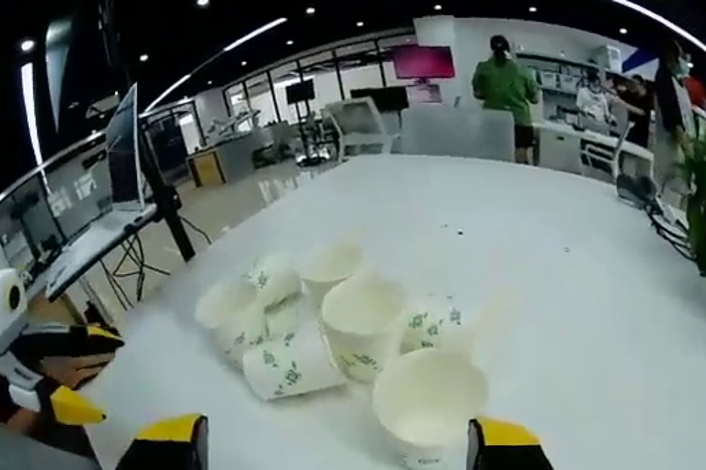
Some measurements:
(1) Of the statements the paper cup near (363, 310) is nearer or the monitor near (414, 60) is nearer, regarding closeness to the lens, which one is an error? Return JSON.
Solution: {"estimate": "the monitor is nearer"}
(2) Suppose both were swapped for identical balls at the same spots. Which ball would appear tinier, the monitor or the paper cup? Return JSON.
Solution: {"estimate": "the monitor"}
